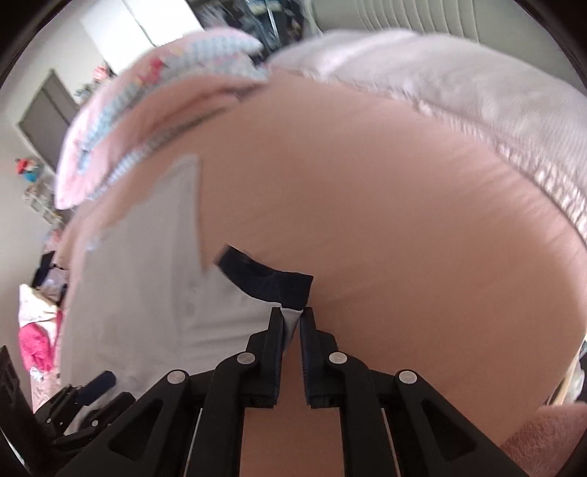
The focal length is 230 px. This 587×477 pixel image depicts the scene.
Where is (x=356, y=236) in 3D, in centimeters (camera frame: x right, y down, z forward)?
(5.1, -1.6, 18.0)

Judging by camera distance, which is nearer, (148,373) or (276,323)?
(276,323)

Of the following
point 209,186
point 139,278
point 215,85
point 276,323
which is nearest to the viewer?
point 276,323

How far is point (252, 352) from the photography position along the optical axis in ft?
0.290

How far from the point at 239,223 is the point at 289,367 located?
6.06 inches

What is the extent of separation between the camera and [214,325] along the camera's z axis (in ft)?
0.588

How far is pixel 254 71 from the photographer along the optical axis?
465mm

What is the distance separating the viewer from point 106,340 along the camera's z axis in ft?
0.742

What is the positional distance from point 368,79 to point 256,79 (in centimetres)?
33.0

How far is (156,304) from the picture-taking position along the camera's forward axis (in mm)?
220

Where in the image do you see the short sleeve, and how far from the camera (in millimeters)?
[257, 316], 166 millimeters

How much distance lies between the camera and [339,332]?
5.75 inches

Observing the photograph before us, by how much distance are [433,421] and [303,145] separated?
0.301 m

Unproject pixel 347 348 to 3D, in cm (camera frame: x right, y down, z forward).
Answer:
(3.6, 6.1, 13.9)

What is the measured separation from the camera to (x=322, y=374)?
0.074 metres

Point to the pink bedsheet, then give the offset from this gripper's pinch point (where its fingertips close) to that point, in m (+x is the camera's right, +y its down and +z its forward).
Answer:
[404,220], offset (0.091, -0.065, 0.041)

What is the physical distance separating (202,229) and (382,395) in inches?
9.76

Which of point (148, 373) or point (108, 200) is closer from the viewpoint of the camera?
point (148, 373)

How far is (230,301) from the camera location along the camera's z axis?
184 millimetres
